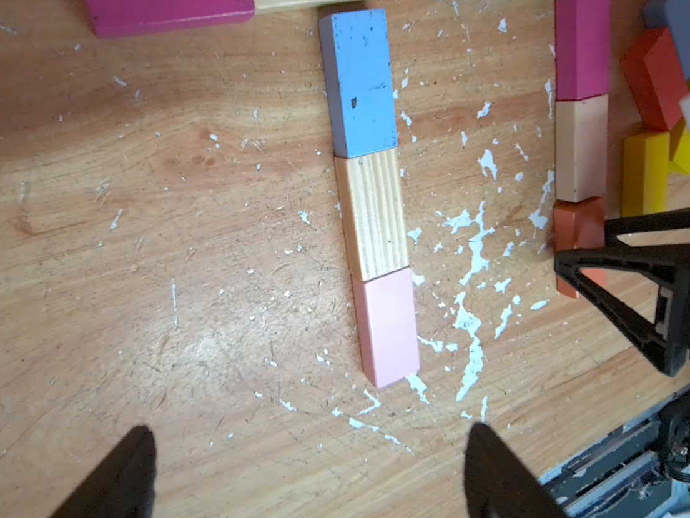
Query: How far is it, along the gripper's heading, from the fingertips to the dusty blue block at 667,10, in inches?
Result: 9.2 in forward.
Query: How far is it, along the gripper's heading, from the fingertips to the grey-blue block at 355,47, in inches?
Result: 5.4 in forward.
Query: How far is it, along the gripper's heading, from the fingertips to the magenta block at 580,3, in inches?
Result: 7.9 in forward.
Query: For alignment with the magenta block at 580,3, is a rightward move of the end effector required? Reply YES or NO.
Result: YES
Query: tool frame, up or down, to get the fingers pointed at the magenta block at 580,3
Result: For pointing at the magenta block at 580,3, the required vertical shift in the gripper frame is up.
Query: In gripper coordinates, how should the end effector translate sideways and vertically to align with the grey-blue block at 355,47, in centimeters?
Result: The gripper should go 2.1 cm to the right and 6.3 cm up.
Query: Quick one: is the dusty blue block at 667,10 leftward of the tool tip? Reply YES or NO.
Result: NO
